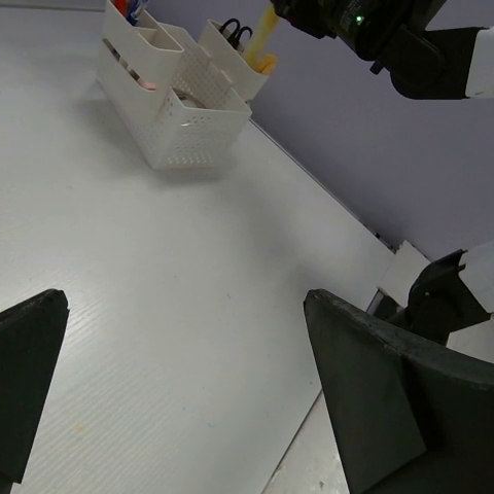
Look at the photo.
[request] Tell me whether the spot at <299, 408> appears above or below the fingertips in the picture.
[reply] below
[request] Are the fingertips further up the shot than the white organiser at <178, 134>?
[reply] no
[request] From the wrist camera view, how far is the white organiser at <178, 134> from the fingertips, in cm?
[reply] around 39.1 cm
